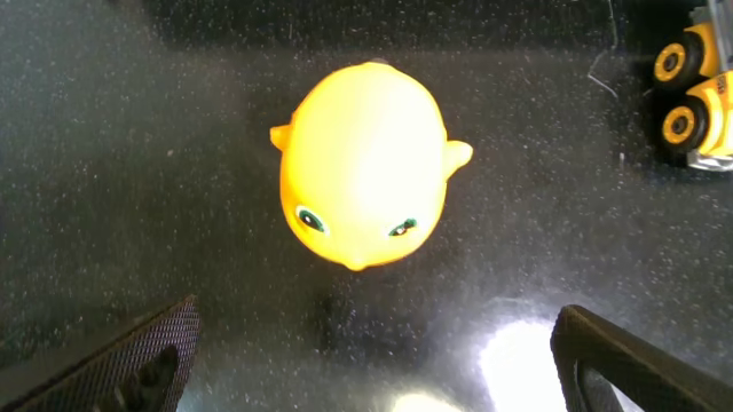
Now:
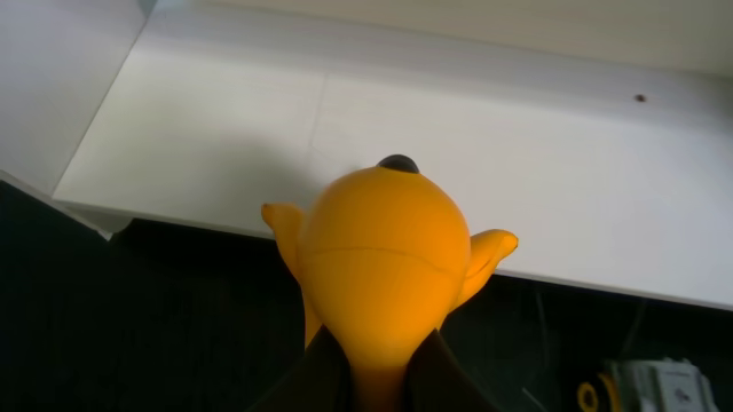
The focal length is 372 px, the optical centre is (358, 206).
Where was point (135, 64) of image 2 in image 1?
out of view
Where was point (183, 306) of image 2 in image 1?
[189, 31]
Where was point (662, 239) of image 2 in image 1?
out of view
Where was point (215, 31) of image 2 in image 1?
out of view
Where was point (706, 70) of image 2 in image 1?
out of view
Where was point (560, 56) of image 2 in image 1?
out of view
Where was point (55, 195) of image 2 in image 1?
out of view
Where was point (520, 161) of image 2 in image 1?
out of view
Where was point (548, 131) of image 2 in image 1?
out of view
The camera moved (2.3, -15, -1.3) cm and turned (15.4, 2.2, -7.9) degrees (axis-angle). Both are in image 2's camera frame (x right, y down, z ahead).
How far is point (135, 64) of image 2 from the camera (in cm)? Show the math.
In image 1: out of view, so can't triangulate
Depth ≈ 28.3 cm
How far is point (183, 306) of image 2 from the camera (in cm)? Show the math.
In image 1: (189, 31)
Lens distortion: small
Corrected for the turn = (189, 31) rotated by (-15.4, -2.2, 7.9) degrees = (205, 120)
Shift in y = 120 - 306 = -186 px
Pixels from centre = 120 - 206 = -86 px
Depth = (focal length · move down - pixels from centre · move ahead) / shift = (372 · (-15) - (-86) · (-1.3)) / (-186) = (-5580 - 111.8) / (-186) = -5691.8 / (-186) = 30.6 cm
